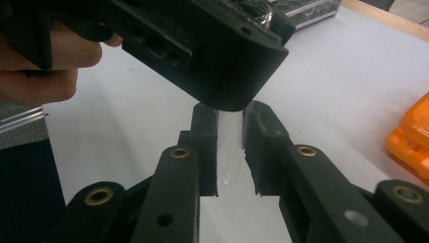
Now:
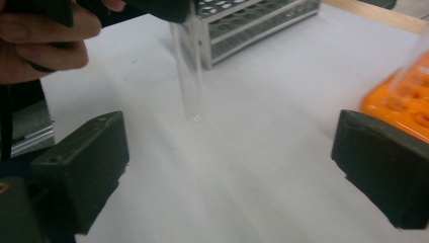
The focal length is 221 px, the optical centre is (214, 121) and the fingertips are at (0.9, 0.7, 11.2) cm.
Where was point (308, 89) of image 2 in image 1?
[333, 97]
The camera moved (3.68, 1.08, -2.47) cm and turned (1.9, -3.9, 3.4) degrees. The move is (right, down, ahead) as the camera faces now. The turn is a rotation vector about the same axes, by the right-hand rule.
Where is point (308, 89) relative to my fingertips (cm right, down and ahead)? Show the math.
Same point in image 1: (333, 97)
Lens distortion: small
Without the rotation = (333, 97) rotated by (-1.9, 3.9, -3.4) degrees = (351, 96)
Parallax in x = 351 - 308 = 43 px
Pixels from centre = 351 - 214 = 137 px
Depth = (focal length × move right - pixels from centre × move ahead) / parallax = (221 × 3.68 - 137 × (-2.47)) / 43 = (813.28 - (-338.39)) / 43 = 1151.67 / 43 = 26.8 cm
Right of the camera = (x - centre x) × depth / focal length = (308 - 214) × 26.8 / 221 = 11.4 cm
Down from the camera = (y - centre y) × depth / focal length = (89 - 121) × 26.8 / 221 = -3.9 cm
From the fingertips = (right, down, depth) - fingertips = (11.4, -3.9, 26.8) - (0.9, 0.7, 11.2) = (10.5, -4.6, 15.6) cm
If I closed now, would that point be between the fingertips? no
